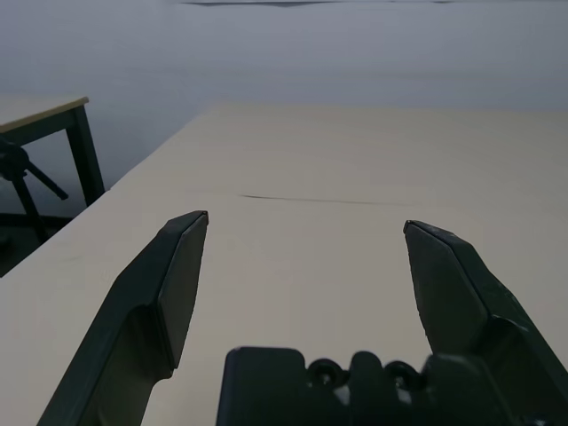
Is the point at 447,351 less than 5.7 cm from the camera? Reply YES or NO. NO.
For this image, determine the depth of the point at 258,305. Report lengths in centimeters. 27.5 cm.
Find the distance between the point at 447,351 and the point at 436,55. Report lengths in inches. 43.2 in.
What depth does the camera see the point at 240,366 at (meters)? 0.060 m.
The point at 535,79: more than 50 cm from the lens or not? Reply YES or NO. YES.
